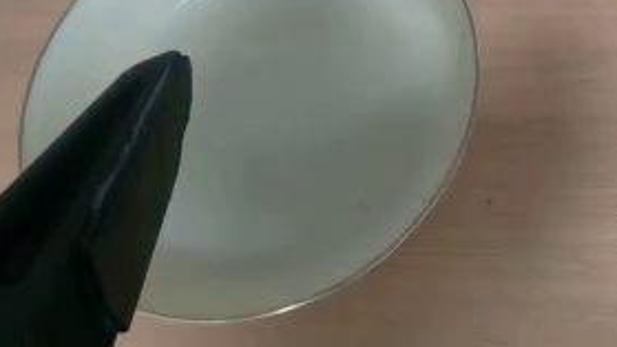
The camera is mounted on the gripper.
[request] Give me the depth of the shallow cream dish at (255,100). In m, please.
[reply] 0.248 meters
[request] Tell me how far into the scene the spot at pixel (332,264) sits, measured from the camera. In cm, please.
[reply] 21.4 centimeters
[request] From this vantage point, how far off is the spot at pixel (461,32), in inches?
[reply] 8.8 inches
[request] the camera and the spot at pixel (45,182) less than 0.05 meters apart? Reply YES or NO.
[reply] NO
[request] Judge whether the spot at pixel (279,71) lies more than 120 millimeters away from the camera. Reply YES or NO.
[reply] YES
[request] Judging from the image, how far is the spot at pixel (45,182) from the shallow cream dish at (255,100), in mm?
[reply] 157 millimeters
